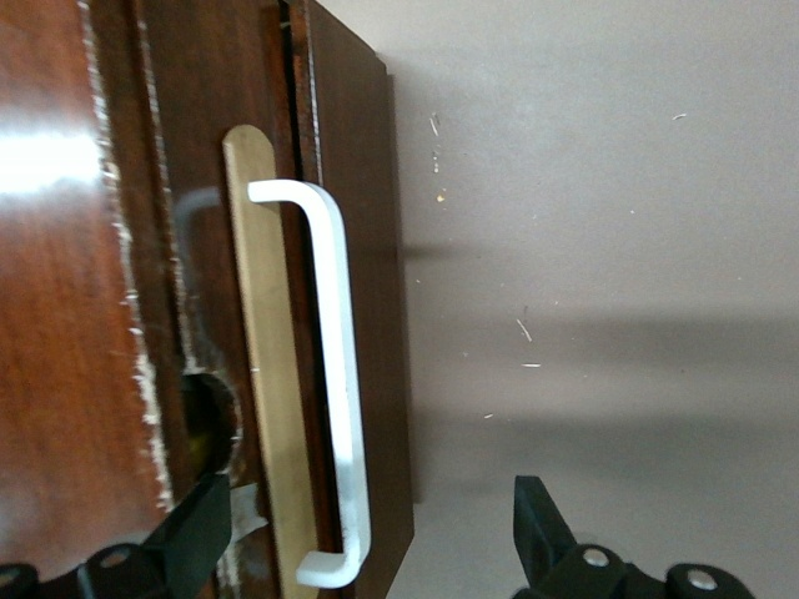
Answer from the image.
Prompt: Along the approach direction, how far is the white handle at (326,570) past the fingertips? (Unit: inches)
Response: 1.2 in more.

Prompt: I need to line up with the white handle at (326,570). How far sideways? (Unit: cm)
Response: That's 2.2 cm to the left.

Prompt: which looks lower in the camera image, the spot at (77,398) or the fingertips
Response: In the camera image, the fingertips appear lower than the spot at (77,398).

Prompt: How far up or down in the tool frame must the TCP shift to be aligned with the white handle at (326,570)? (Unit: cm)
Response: The gripper should go 5.2 cm down.

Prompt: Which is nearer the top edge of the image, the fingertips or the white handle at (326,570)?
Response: The fingertips are nearer the top of the image than the white handle at (326,570).

